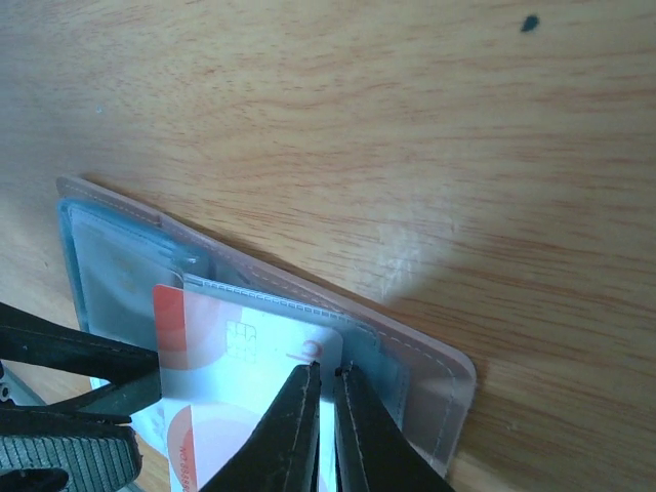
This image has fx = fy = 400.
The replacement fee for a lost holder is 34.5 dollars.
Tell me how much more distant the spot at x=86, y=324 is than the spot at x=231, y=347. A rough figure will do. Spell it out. Six centimetres
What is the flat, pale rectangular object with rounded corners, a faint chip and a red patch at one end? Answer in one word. Card
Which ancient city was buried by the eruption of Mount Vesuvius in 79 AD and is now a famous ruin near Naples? Pompeii
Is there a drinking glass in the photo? No, there is no drinking glass in the photo.
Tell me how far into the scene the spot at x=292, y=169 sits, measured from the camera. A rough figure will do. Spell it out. Nine centimetres
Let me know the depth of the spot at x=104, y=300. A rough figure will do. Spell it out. Fourteen centimetres
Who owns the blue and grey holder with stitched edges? The photo can't tell.
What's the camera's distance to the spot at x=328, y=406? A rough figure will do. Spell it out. Ten centimetres
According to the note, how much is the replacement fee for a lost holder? The replacement fee is 34.5 dollars.
